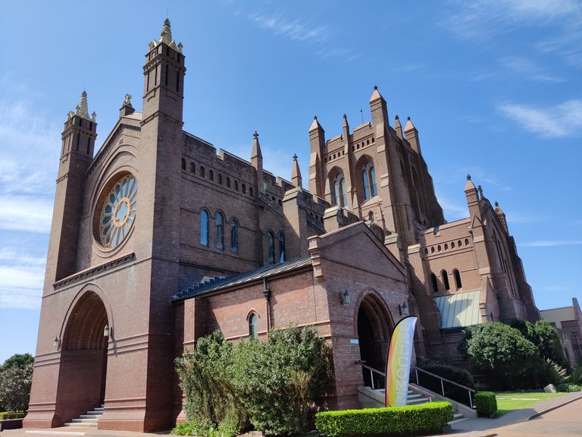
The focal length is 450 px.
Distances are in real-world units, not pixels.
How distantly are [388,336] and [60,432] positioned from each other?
14092 mm

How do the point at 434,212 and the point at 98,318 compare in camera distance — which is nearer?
the point at 98,318

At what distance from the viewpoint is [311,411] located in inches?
539

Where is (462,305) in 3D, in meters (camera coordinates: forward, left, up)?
(35.41, -13.51, -6.83)

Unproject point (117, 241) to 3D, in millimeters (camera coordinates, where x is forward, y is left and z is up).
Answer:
(23250, 8986, -1194)

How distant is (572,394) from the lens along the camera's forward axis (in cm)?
2419

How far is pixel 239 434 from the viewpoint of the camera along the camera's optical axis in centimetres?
1400

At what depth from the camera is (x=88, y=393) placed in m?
21.9

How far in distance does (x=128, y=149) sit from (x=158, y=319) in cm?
973

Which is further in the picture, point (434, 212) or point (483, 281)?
point (434, 212)

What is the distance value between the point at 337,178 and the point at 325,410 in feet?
130

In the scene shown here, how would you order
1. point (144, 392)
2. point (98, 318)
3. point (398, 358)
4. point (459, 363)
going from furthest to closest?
point (459, 363), point (98, 318), point (144, 392), point (398, 358)

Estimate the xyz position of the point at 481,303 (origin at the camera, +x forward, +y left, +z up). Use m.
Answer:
(32.78, -13.88, -6.21)

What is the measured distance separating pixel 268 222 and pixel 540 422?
16.3 metres

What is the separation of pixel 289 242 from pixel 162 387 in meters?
10.2

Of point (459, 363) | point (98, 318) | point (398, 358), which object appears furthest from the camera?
point (459, 363)

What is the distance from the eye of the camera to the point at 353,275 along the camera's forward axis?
53.9ft

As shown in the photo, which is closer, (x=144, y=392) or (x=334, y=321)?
(x=334, y=321)

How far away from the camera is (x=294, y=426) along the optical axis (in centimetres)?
1274

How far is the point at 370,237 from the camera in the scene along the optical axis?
1847 centimetres

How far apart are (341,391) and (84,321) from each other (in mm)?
14823

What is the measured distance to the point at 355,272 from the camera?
54.6ft

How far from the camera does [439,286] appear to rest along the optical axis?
39688 mm
